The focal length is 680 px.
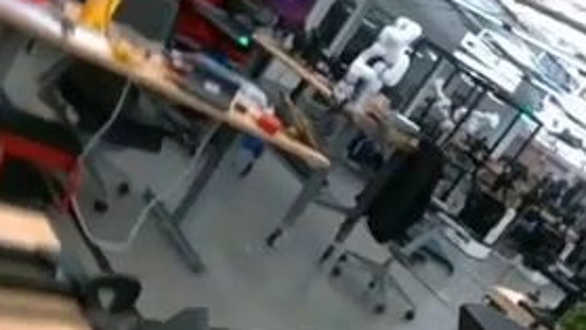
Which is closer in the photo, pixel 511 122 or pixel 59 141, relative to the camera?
pixel 59 141

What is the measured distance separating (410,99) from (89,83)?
2440 millimetres

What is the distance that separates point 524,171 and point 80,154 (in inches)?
114.94

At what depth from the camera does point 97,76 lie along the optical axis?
289.4cm

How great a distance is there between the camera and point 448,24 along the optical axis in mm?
4789

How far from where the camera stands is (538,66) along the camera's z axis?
4.499 meters

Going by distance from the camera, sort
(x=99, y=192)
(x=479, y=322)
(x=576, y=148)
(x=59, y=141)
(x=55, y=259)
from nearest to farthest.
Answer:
(x=479, y=322) → (x=55, y=259) → (x=59, y=141) → (x=99, y=192) → (x=576, y=148)

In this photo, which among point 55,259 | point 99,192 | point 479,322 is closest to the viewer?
point 479,322

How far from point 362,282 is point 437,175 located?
929mm

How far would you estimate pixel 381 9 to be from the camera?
4937 millimetres

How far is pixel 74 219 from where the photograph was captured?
2.871m

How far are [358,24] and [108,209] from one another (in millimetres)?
2537

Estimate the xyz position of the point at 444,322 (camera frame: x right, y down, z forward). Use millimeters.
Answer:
(1010, 1062, 4529)

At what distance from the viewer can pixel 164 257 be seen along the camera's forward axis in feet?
10.276

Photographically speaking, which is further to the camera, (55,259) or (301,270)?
(301,270)

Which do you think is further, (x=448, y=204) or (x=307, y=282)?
(x=448, y=204)

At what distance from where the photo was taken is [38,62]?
10.479 feet

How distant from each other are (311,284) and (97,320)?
10.705ft

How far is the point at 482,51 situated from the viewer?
4673mm

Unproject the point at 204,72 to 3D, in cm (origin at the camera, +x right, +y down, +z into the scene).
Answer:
(-36.3, -37.1, 278.9)

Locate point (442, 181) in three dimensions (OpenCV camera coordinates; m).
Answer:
(0.966, 0.117, 4.474)

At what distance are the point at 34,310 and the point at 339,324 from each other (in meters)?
3.069

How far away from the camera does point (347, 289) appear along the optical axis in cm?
431.9
